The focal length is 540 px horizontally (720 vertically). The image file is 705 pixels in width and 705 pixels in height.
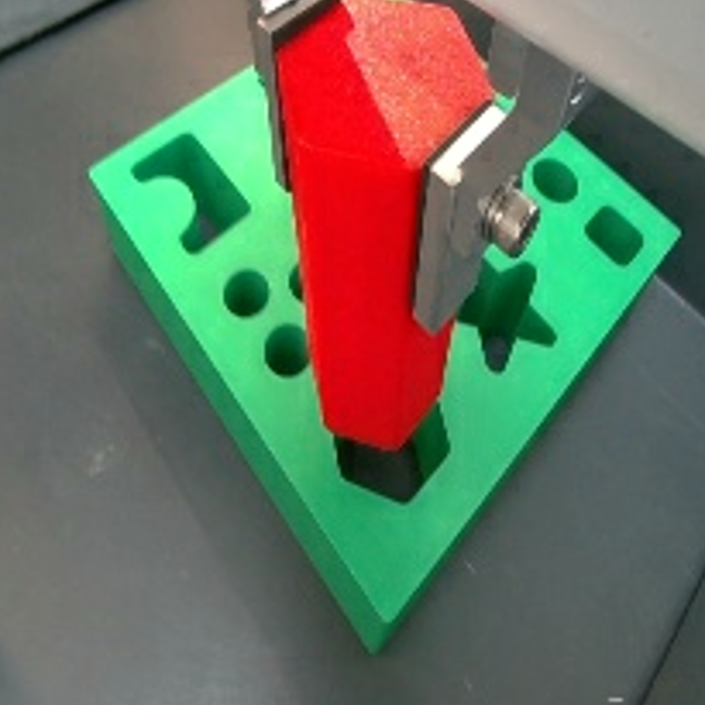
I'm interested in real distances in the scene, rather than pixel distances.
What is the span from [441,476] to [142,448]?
0.152 metres

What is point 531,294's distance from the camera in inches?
10.89

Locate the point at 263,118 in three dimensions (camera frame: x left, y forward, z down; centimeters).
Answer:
(5.2, 30.5, -10.2)

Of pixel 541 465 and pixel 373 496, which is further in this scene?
pixel 541 465

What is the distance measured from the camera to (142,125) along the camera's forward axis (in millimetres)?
367

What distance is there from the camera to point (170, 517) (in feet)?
0.852

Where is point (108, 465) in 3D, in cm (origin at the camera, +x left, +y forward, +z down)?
(12.2, 26.8, 4.3)

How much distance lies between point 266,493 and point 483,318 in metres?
0.136

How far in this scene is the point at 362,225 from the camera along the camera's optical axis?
126mm

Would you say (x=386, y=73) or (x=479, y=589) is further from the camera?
(x=479, y=589)

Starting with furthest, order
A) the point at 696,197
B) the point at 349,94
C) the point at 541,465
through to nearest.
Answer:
the point at 696,197 > the point at 541,465 > the point at 349,94

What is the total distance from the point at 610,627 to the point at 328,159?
22.7 centimetres

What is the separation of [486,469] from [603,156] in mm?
206

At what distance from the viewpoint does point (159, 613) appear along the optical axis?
0.794 feet

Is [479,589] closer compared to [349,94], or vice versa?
[349,94]

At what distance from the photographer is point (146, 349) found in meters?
0.296

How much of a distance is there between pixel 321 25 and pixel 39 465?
223 millimetres

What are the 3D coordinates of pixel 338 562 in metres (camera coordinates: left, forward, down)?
(0.005, 0.215, 0.062)

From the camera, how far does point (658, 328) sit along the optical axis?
32.7cm

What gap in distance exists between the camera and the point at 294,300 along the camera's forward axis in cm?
25.5

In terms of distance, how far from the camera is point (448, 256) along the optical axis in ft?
0.404

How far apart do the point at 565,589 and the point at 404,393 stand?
14.7 centimetres

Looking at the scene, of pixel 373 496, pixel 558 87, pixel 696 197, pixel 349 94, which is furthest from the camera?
pixel 696 197
